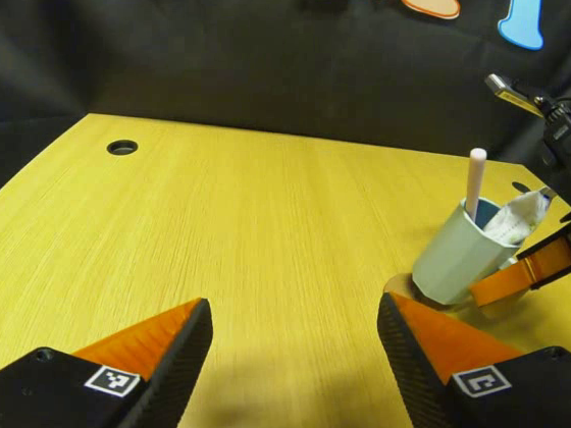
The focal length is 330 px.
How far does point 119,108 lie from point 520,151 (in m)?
1.03

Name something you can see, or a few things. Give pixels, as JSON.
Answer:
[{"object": "coaster", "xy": [398, 286]}]

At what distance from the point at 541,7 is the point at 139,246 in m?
0.99

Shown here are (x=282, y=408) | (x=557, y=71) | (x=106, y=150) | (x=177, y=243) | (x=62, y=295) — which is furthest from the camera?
(x=557, y=71)

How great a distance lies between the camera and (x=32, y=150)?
1.727ft

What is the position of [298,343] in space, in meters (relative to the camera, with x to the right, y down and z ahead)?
(0.010, 0.136, 0.278)

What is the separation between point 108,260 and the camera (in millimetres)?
310

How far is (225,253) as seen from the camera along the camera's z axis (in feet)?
1.18

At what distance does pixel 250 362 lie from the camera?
254 mm

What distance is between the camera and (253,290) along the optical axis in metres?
0.32

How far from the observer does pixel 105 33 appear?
17.07 inches

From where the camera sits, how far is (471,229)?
25.7 centimetres

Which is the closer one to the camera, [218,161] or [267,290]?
[267,290]

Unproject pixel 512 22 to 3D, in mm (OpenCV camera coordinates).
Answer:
(523, -475, 486)

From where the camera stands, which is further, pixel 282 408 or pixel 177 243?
pixel 177 243

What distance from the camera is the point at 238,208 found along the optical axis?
0.43 meters

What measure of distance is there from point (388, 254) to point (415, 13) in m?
0.51

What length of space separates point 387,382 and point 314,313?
4.24 inches
